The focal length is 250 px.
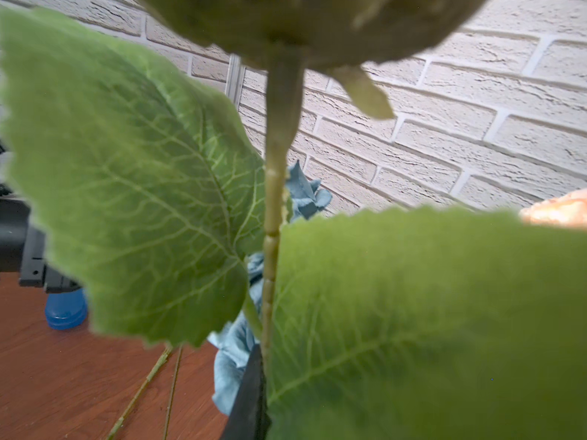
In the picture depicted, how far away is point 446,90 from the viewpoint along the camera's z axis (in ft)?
1.487

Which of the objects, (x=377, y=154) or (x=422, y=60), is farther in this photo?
(x=377, y=154)

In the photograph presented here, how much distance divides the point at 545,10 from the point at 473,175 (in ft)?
0.708

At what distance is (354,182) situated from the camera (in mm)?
588

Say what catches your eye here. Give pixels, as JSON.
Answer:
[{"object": "sunflower stem", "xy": [272, 212]}]

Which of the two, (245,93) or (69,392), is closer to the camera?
(69,392)

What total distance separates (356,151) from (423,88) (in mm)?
158

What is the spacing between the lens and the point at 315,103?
605mm

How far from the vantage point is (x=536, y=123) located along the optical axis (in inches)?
15.82

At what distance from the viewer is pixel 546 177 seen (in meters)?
0.409

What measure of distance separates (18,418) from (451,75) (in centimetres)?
79.1

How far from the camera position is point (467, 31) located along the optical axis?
1.375ft

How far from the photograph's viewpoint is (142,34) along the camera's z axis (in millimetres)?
500

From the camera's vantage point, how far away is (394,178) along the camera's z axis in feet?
1.758

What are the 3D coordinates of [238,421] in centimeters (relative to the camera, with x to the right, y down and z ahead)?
(-1.3, 4.5, 6.0)

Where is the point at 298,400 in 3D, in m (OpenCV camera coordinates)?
(0.001, 0.040, 0.061)

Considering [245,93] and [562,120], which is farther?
[245,93]

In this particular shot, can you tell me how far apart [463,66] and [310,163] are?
0.335 metres
